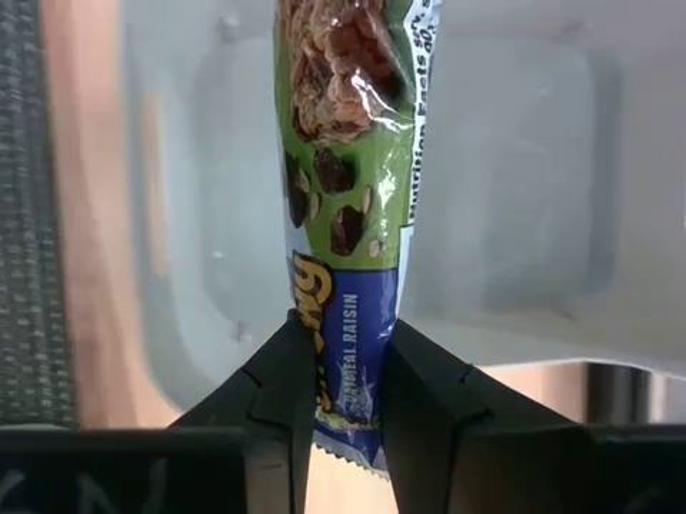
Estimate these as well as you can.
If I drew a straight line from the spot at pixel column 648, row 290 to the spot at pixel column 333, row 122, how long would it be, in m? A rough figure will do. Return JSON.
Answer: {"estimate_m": 0.18}
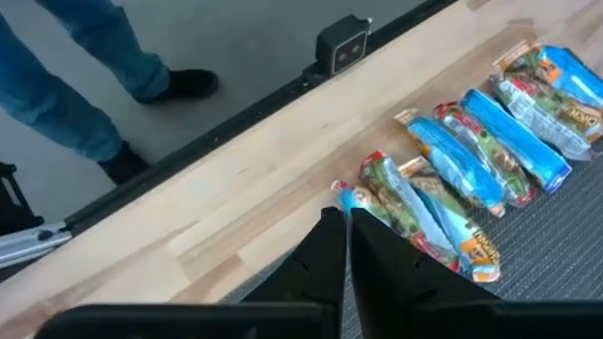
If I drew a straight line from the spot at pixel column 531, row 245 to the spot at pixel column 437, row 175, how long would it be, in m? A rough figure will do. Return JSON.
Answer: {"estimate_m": 0.12}
